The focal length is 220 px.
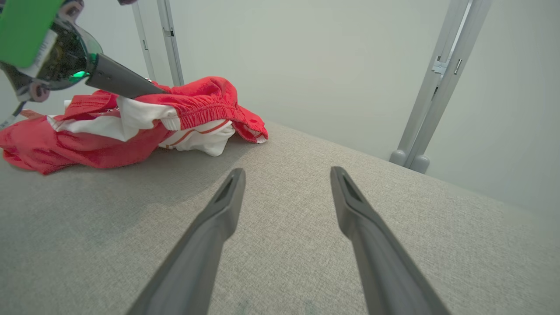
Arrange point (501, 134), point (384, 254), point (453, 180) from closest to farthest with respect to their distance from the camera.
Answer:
point (384, 254) < point (501, 134) < point (453, 180)

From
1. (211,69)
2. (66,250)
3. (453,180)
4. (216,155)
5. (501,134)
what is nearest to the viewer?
(66,250)

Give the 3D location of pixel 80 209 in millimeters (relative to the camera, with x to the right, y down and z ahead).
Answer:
(-214, 58, 224)

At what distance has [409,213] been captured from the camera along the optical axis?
0.769ft

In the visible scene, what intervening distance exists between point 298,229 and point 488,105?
0.545 m

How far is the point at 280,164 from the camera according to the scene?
11.97 inches

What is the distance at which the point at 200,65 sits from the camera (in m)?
0.860

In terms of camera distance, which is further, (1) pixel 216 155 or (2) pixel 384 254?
(1) pixel 216 155

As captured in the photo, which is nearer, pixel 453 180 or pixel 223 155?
pixel 223 155

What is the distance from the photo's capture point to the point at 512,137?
1.499 feet

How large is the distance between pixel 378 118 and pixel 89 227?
0.624 m

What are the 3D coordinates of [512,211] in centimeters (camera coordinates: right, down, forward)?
(28.3, 6.7, 24.8)

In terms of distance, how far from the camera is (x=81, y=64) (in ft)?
0.560

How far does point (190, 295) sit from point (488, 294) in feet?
0.754

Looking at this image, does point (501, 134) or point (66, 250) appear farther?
point (501, 134)

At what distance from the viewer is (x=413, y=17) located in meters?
0.472

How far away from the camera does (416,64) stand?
0.503 metres

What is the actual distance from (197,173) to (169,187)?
3.6cm

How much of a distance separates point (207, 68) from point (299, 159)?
70.8cm

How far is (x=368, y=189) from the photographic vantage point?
267 millimetres

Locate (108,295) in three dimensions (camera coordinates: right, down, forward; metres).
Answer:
(-0.130, 0.106, 0.157)

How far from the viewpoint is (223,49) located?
772 millimetres

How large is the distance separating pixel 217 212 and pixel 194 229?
0.42 inches
